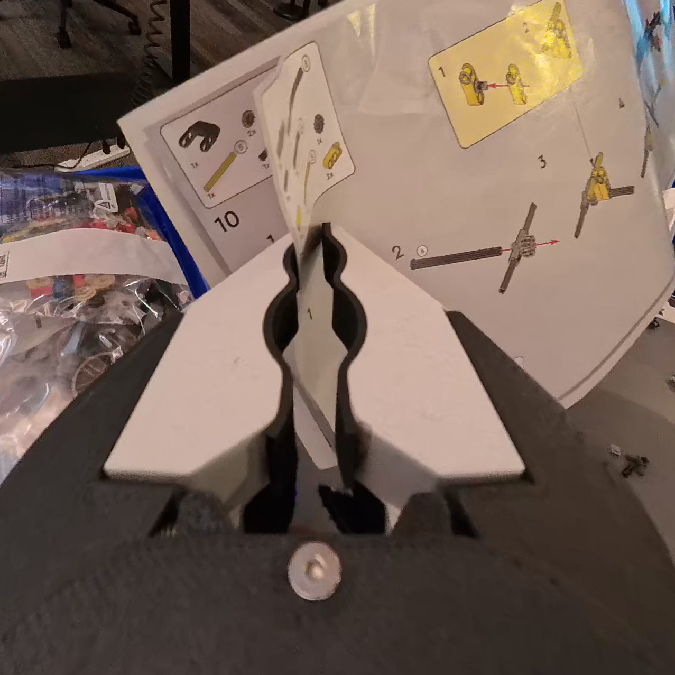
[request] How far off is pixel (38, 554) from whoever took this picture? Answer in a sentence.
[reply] Its depth is about 57 mm.
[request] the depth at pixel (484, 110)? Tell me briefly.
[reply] About 158 mm.
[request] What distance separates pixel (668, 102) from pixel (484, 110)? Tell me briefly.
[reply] Somewhere around 316 mm.
